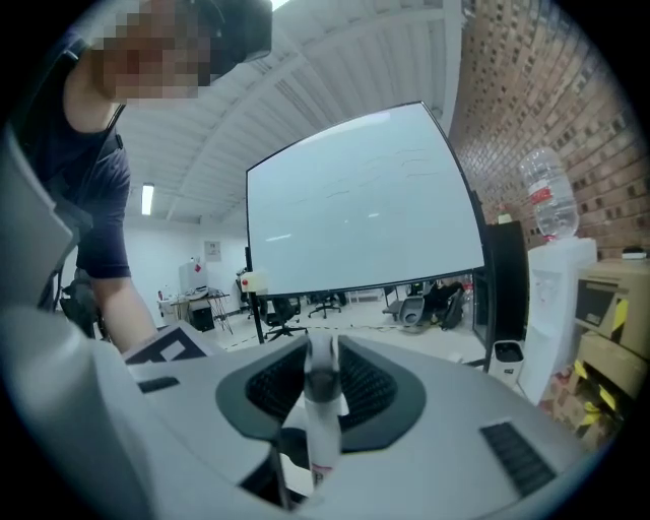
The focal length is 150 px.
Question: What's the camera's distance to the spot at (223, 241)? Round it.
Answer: approx. 416 cm

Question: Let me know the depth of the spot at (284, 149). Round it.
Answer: approx. 84 cm

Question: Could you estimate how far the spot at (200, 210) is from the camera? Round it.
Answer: approx. 341 cm

